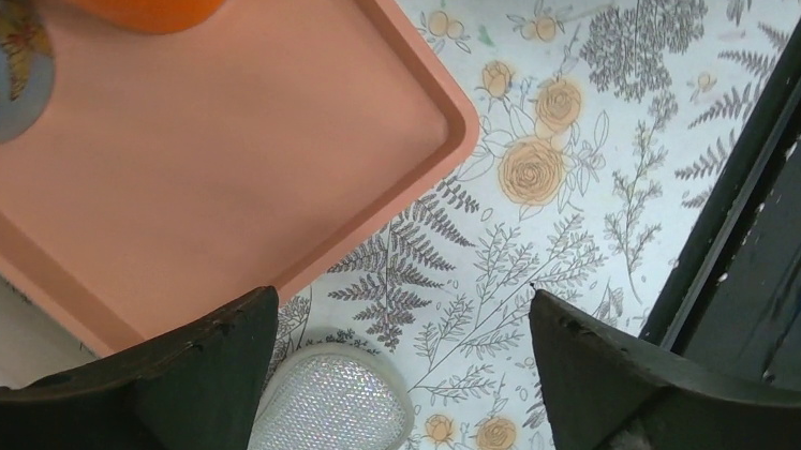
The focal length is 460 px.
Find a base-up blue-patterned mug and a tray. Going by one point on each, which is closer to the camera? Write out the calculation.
Base-up blue-patterned mug: at (2, 64), depth ≈ 19.0 cm
Tray: at (236, 139), depth ≈ 23.9 cm
Depths: 19.0 < 23.9
Closer: base-up blue-patterned mug
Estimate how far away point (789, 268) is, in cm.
29.9
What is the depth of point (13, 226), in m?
0.236
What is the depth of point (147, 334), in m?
0.255
